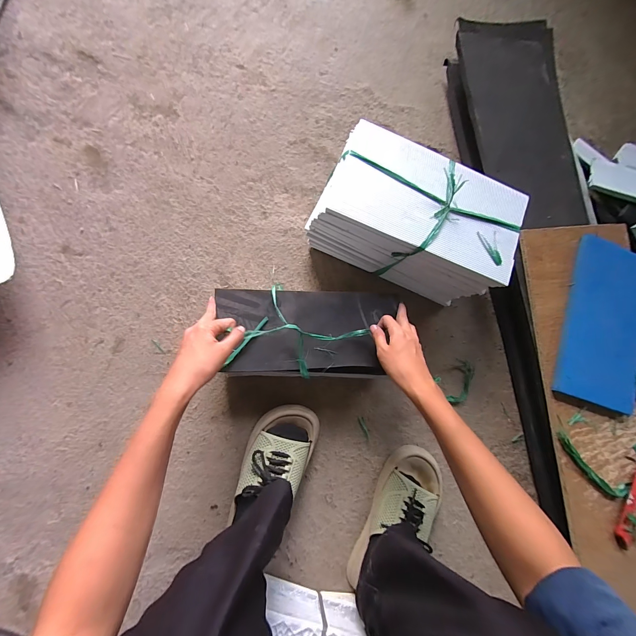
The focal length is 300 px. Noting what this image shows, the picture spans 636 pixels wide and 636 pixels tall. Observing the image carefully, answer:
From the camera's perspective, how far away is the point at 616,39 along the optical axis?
2.213 ft

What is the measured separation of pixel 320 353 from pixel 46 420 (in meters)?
0.46

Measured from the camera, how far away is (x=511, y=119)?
57.0cm

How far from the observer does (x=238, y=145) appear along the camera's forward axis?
0.56m

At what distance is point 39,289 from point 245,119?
46.9cm

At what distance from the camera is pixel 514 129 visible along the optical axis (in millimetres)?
573

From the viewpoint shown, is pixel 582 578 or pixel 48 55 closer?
pixel 582 578

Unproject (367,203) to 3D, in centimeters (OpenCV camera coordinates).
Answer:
(7.1, -16.1, 42.6)

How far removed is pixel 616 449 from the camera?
0.52m

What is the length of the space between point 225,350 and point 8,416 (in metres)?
0.42

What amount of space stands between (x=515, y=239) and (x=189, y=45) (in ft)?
2.25

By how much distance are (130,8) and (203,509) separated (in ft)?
3.02

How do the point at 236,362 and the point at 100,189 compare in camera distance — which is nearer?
the point at 236,362

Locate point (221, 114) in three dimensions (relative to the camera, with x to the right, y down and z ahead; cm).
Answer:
(-18.2, -38.5, 56.9)

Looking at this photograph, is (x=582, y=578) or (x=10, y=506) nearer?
(x=582, y=578)

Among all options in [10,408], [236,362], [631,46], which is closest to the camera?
[236,362]

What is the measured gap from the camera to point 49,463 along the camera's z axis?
1.567 feet

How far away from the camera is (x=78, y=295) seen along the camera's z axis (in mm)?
510

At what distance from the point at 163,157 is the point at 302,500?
2.153 feet

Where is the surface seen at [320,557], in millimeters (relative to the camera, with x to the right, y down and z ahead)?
(5, 404, 508)

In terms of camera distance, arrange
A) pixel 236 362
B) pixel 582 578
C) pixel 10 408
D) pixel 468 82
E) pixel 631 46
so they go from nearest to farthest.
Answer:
pixel 582 578, pixel 236 362, pixel 10 408, pixel 468 82, pixel 631 46

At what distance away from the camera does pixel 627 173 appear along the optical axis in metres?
0.60

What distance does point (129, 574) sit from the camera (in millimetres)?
269
